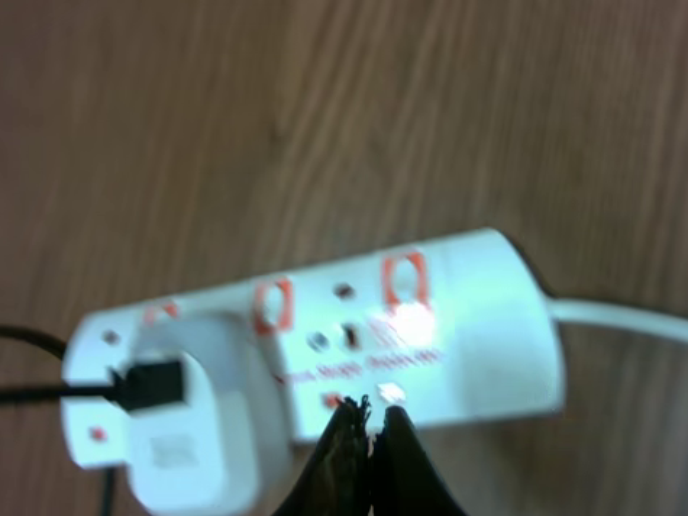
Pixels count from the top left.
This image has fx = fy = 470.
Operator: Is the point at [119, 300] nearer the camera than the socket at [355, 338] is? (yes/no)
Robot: no
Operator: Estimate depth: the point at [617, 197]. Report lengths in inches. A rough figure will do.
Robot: 7
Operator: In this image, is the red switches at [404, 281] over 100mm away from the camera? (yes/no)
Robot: yes
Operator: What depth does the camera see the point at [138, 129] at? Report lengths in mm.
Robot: 260
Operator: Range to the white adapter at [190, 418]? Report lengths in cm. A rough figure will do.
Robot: 16
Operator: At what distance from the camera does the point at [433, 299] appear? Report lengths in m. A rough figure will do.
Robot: 0.17
